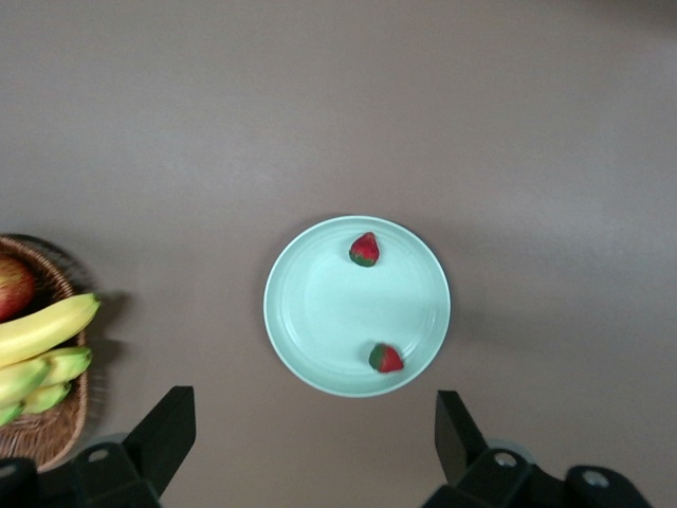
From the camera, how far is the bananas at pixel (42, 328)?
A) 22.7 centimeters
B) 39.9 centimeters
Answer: B
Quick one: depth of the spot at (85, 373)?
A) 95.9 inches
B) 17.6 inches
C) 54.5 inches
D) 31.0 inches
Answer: B
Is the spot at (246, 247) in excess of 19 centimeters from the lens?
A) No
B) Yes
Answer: B
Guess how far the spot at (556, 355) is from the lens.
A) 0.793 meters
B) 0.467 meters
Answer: B
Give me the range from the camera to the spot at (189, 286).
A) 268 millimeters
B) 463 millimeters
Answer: B
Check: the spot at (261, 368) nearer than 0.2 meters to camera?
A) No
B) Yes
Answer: A
